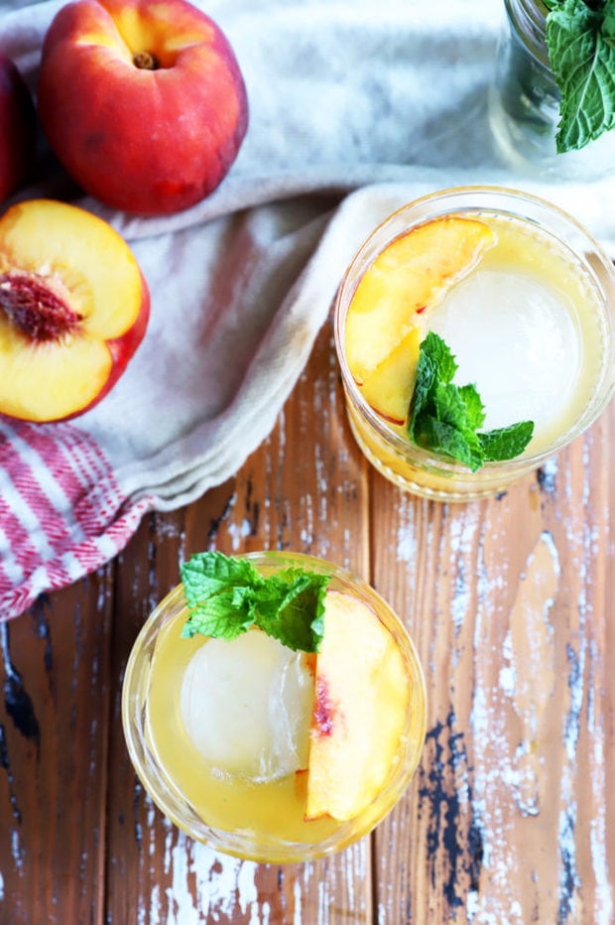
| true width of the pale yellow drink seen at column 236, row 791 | 83 mm |
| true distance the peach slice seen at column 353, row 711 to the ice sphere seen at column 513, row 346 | 112 mm |
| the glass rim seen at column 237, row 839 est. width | 86 mm |
